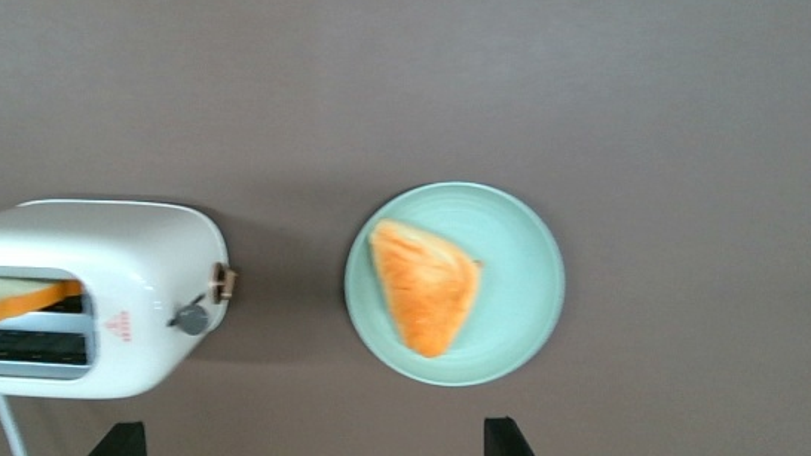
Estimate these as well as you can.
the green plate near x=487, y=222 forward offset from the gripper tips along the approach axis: 15 in
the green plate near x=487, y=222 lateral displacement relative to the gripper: Right: 5 in
